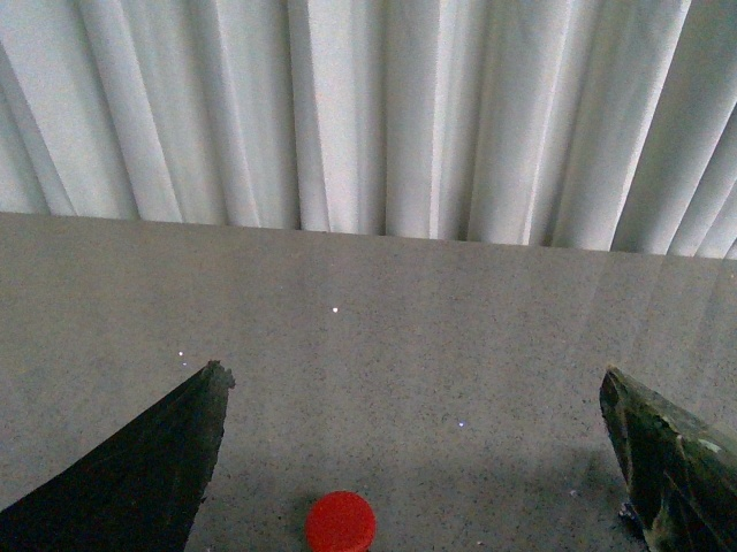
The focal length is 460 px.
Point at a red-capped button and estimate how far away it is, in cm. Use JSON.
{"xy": [341, 520], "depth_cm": 24.2}
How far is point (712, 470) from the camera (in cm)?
7.0
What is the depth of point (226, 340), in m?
0.493
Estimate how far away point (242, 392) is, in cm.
42.4
